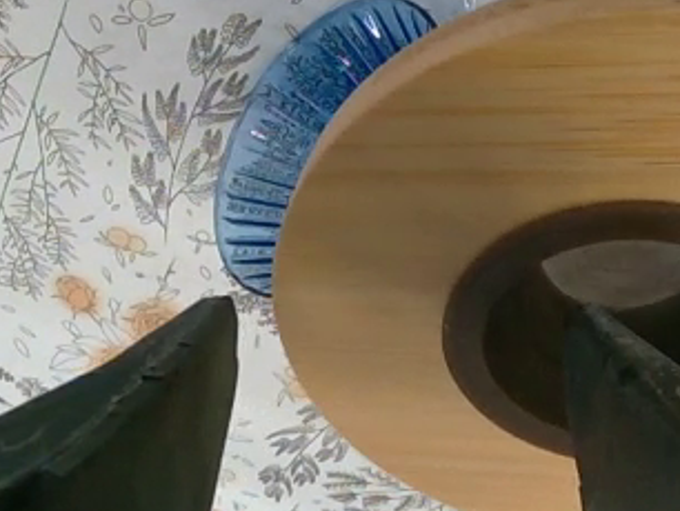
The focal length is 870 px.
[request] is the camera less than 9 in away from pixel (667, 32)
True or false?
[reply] True
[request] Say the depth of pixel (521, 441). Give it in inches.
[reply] 6.3
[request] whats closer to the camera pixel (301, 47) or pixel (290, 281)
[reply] pixel (290, 281)
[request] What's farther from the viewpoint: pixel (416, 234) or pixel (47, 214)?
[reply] pixel (47, 214)
